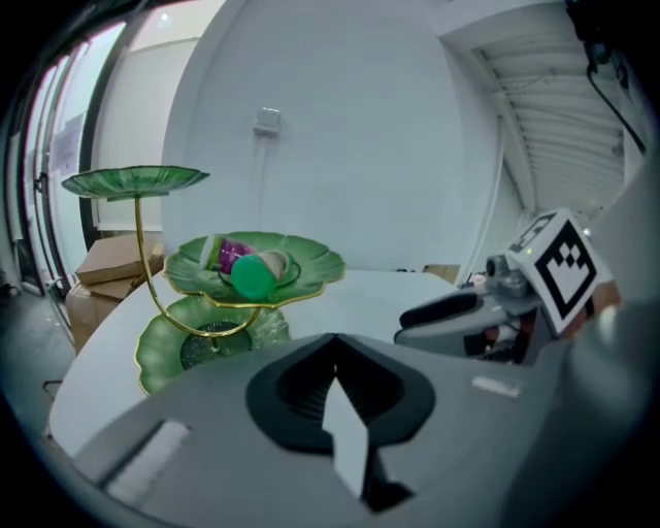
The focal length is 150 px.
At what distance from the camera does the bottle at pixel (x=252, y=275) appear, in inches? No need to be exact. 4 in
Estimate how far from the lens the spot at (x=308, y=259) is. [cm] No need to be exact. 22 cm
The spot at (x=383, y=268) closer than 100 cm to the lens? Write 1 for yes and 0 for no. 1
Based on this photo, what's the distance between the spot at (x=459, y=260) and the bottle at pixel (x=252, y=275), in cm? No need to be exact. 165 cm
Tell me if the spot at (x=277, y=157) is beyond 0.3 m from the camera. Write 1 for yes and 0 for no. 1
